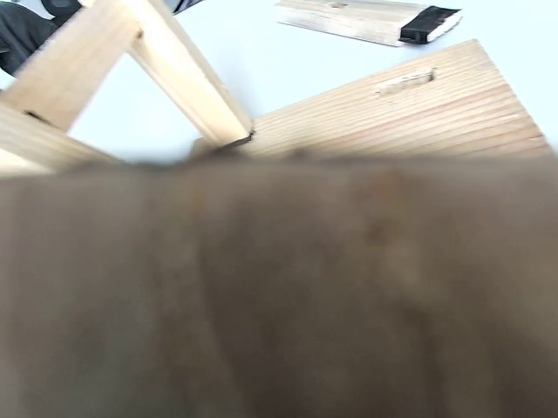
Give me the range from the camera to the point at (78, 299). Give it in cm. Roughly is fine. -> Roughly 8 centimetres from the viewpoint.
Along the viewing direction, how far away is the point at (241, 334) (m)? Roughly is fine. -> It's roughly 0.08 metres from the lens.
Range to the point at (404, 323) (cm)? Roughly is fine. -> Depth: 7 centimetres.
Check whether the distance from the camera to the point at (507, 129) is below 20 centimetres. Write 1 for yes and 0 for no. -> 1
